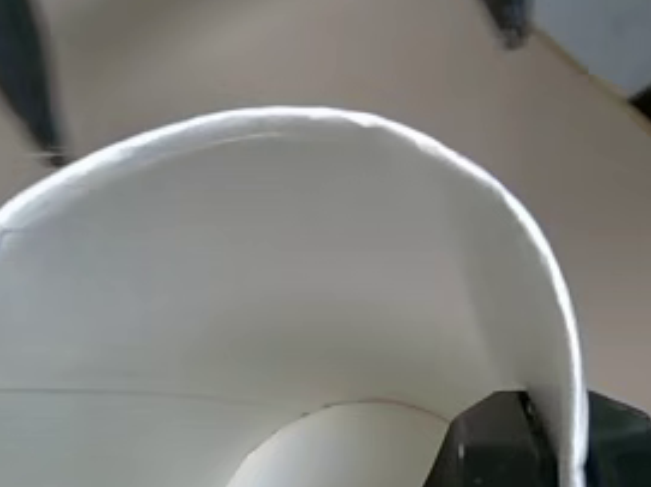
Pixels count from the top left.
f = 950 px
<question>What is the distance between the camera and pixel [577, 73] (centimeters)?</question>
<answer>36.8cm</answer>
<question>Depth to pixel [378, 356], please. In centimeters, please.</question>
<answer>12.5cm</answer>
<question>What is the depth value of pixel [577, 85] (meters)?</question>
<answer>0.365m</answer>
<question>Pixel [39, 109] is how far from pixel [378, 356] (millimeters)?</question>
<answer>59mm</answer>
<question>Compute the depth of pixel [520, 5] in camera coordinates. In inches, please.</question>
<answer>6.0in</answer>
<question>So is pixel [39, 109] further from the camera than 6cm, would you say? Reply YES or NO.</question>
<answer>YES</answer>
